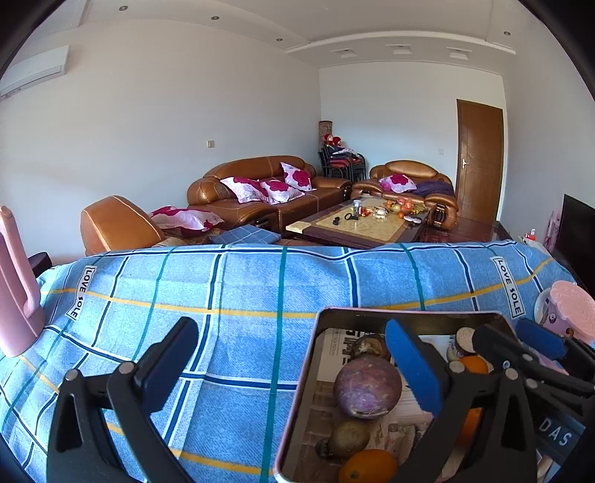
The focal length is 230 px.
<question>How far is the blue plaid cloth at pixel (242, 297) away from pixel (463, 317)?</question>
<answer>Approximately 0.23 m.</answer>
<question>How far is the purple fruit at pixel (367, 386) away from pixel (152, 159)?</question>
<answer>Approximately 2.47 m.</answer>
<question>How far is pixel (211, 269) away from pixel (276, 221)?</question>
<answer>Approximately 1.85 m.</answer>
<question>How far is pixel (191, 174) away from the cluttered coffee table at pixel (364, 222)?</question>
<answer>Approximately 1.90 m.</answer>
